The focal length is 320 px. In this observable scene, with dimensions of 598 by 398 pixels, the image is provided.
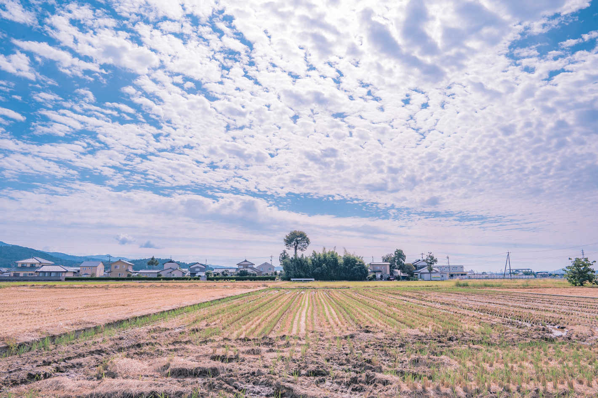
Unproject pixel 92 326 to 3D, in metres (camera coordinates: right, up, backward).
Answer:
(-7.31, -4.51, -11.43)

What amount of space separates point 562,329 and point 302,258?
63434 mm

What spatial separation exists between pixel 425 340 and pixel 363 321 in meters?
3.84

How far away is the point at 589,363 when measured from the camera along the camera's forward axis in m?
7.72

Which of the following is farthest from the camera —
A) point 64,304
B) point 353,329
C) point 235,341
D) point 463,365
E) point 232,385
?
point 64,304

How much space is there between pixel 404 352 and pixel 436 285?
145 ft

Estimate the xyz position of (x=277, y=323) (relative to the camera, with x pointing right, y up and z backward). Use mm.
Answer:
(-875, -5114, -13312)

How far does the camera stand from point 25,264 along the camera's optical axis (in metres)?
76.7

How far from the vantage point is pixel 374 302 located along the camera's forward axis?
22062mm

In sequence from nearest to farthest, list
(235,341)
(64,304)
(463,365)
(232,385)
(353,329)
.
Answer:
1. (232,385)
2. (463,365)
3. (235,341)
4. (353,329)
5. (64,304)

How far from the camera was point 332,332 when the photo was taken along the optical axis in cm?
1126

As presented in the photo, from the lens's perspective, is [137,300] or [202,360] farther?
[137,300]

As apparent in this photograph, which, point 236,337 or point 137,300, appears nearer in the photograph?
point 236,337

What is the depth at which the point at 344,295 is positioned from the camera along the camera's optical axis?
30062 millimetres

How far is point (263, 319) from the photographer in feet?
45.4

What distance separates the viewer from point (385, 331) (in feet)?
37.3

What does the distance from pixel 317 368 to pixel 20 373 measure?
6.27 metres

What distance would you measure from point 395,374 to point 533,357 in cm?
403

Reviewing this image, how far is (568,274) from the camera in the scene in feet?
153

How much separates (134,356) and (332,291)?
29.6 meters

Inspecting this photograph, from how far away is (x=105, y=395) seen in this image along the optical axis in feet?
18.3

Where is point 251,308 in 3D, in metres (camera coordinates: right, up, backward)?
(-2.60, -6.04, -17.78)

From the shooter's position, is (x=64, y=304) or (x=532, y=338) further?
(x=64, y=304)
